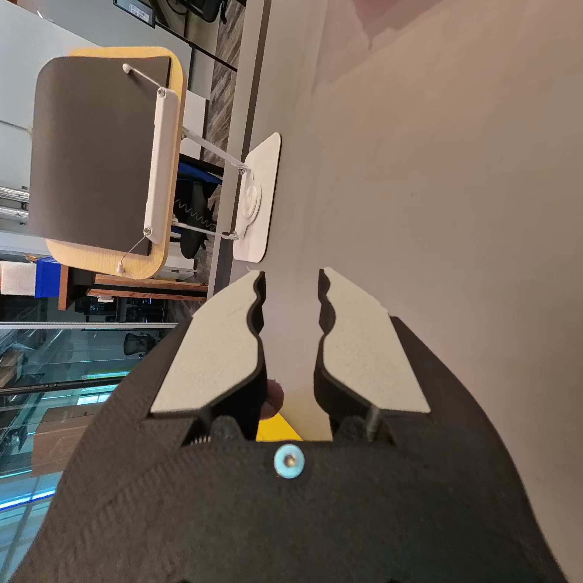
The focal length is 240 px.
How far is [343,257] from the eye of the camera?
0.268 meters

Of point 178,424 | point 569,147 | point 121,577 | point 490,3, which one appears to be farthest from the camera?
point 490,3

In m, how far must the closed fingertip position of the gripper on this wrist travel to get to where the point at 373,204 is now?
0.146

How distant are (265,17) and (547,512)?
810 mm

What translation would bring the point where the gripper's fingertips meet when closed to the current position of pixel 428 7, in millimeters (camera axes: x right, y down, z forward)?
(115, -229, 64)

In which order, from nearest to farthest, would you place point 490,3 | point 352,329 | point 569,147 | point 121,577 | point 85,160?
1. point 121,577
2. point 352,329
3. point 569,147
4. point 490,3
5. point 85,160

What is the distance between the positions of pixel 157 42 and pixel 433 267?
634.2 cm

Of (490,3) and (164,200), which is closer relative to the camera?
(490,3)

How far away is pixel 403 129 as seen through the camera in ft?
0.715

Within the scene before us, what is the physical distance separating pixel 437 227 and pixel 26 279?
1.891 metres

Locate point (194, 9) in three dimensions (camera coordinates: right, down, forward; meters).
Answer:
(-0.882, -2.571, 2.230)

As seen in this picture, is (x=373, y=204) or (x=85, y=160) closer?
(x=373, y=204)

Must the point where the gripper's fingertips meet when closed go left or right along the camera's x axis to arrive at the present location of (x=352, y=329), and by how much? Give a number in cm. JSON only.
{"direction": "right", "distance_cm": 2.1}

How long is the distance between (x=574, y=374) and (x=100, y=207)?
54.7cm

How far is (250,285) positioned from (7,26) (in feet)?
17.846

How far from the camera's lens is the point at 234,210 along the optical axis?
585 millimetres

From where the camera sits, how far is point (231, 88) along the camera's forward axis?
317.7cm

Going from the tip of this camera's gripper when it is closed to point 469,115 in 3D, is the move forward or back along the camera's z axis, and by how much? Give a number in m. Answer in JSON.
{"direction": "forward", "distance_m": 0.031}

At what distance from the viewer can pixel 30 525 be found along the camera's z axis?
4060 mm

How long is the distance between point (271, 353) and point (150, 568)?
35.4cm

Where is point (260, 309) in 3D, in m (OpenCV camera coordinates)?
(-0.013, 0.007, 0.101)

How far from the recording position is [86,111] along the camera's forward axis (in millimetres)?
386

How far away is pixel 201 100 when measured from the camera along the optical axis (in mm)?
4139

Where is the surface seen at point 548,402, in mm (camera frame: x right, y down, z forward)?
(137, 59, 131)

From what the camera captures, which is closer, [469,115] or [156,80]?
[469,115]

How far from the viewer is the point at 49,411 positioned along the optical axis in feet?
9.910

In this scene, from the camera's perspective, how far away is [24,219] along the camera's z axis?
322.4 cm
